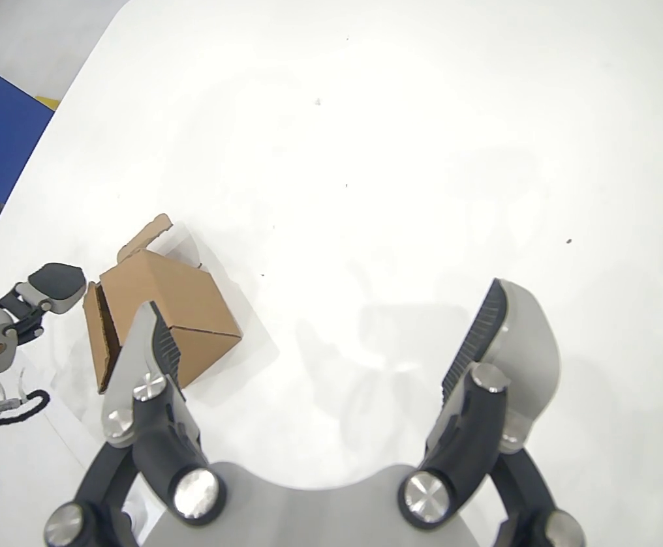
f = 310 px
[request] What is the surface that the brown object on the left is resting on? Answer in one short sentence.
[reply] It is resting on a white tabletop.
[request] Find the real distance, not the image one, between the spot at pixel x=113, y=293 and the carton at x=168, y=299. No need to be exact.
[reply] 0.06 metres.
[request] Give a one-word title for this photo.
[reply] Gripper
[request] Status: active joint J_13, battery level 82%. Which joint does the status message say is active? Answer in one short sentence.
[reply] The active joint is J_13.
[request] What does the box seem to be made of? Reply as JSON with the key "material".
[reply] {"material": "cardboard"}
